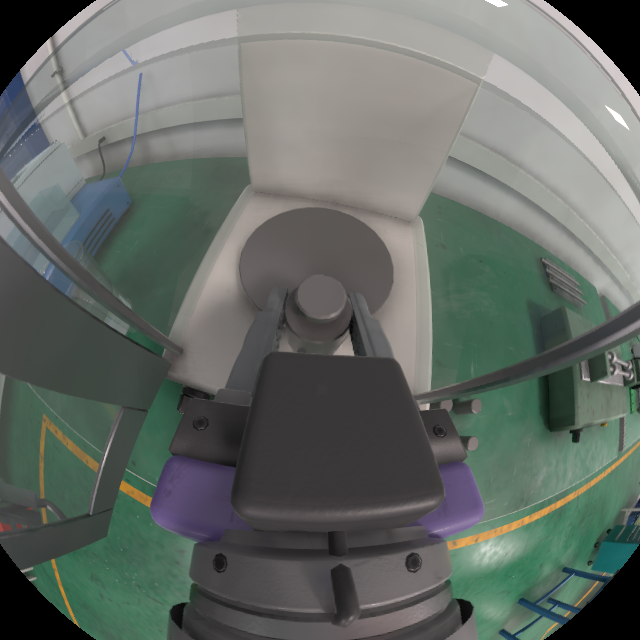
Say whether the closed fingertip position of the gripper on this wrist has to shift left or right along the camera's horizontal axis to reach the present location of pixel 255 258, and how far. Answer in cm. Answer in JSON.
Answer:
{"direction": "left", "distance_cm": 6.2}

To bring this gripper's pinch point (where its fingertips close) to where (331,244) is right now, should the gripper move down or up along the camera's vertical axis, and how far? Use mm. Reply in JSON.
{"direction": "up", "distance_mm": 65}

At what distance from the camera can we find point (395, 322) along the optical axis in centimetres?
23.5

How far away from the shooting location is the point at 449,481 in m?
0.042

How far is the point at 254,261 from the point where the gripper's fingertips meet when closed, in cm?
9.4

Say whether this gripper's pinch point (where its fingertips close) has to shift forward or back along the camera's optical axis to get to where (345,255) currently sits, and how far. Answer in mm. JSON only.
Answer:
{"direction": "forward", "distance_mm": 66}

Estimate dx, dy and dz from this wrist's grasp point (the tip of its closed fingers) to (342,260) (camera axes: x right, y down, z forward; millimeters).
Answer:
(25, -46, 63)

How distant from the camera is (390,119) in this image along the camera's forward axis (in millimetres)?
173

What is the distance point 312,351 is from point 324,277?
1.87 inches

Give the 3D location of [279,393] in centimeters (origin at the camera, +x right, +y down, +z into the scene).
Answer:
(-0.7, 1.3, 4.0)

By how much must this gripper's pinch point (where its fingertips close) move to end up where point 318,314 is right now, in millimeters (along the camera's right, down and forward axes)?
(1, 11, -51)

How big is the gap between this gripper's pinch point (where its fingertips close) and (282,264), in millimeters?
76

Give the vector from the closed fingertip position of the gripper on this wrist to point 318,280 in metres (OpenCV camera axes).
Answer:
(0.001, -0.007, -0.043)

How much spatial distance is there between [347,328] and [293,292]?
3.9cm

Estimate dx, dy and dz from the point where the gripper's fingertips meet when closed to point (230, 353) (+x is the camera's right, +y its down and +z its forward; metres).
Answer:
(-0.082, 0.045, 0.039)

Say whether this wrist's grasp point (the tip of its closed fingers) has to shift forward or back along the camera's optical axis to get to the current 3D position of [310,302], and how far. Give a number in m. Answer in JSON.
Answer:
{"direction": "back", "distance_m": 0.049}

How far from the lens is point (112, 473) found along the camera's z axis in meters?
0.123

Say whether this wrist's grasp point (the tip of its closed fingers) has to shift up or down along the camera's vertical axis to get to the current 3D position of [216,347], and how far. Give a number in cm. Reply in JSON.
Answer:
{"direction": "down", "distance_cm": 4.0}

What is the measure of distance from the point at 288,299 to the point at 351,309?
0.125 feet

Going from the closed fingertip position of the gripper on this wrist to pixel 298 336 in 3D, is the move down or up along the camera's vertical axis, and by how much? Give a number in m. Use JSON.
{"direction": "down", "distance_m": 0.023}
